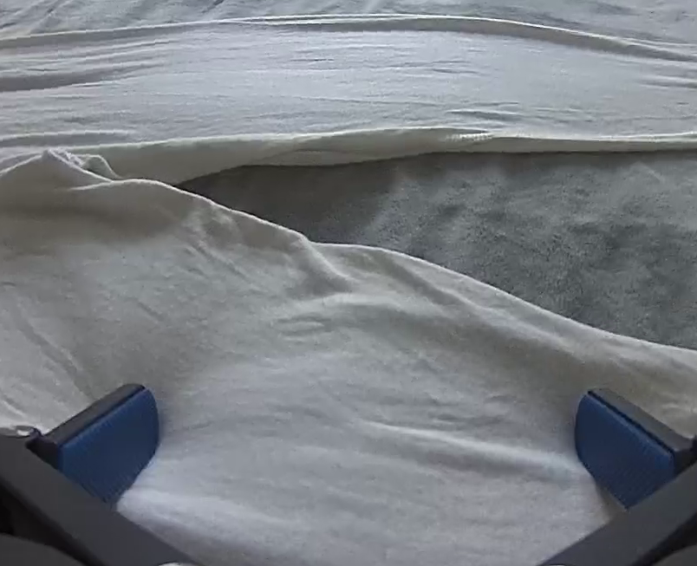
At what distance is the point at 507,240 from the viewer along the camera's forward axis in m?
0.196

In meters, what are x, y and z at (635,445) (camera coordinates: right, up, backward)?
(0.051, -0.030, -0.105)

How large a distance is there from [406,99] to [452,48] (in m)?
0.073

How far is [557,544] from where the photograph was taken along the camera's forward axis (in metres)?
0.118

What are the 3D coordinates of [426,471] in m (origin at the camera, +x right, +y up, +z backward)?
(0.016, -0.040, -0.134)

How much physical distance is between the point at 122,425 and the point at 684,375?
13.3cm

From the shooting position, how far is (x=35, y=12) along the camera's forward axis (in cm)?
39.8

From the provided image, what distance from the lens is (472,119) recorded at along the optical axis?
0.829 feet

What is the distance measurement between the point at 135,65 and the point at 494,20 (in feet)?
0.662

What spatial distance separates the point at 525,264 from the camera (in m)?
0.189

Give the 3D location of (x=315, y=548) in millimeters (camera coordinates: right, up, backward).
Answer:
(-7, -52, -119)

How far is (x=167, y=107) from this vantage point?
0.259 metres

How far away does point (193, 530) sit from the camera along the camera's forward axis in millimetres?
121

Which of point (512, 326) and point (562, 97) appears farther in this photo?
point (562, 97)

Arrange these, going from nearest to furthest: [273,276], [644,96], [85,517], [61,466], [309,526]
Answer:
[85,517]
[61,466]
[309,526]
[273,276]
[644,96]

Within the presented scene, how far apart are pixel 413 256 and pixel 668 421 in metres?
0.088

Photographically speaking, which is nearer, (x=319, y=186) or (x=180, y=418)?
(x=180, y=418)

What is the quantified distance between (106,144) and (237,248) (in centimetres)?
8.7

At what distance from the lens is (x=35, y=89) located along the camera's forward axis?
28.6 cm

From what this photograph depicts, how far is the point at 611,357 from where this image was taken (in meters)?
0.154

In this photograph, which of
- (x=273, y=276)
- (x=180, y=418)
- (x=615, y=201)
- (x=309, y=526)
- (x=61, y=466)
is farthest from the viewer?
(x=615, y=201)

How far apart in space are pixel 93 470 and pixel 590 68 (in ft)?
0.997

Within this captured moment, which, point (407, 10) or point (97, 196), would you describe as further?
point (407, 10)
